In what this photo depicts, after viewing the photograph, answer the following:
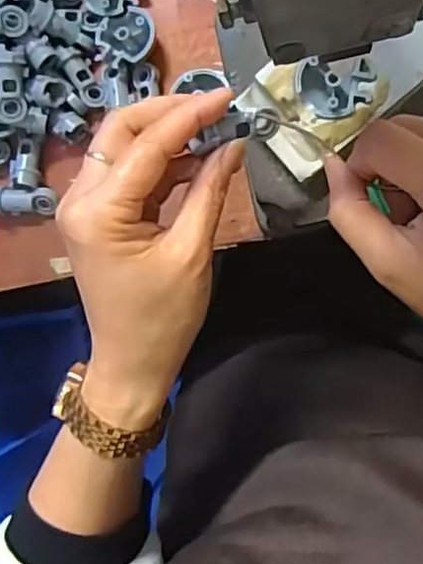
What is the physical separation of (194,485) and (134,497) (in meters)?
0.096

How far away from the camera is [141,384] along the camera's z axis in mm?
279

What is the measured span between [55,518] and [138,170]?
0.166 meters

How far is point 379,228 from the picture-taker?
0.251 metres

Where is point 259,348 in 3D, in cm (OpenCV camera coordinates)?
(3.7, 4.8, 48.1)

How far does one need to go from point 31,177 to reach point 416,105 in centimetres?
22.9

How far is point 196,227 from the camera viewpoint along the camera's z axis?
0.268m

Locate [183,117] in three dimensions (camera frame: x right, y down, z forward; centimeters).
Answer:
(-1.2, -6.9, 25.5)

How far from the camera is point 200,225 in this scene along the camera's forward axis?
0.268 metres

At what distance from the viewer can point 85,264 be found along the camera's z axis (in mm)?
259

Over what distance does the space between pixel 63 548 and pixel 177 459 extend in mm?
148

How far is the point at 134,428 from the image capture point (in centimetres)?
28.8

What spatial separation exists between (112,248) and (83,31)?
0.624 feet

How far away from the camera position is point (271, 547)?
251 millimetres

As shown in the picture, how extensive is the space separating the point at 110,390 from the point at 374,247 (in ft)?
0.417

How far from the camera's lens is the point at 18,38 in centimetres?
36.0

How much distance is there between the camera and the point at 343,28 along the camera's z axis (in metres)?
0.194

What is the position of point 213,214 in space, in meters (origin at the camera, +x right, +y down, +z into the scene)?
(0.001, -0.030, 0.271)
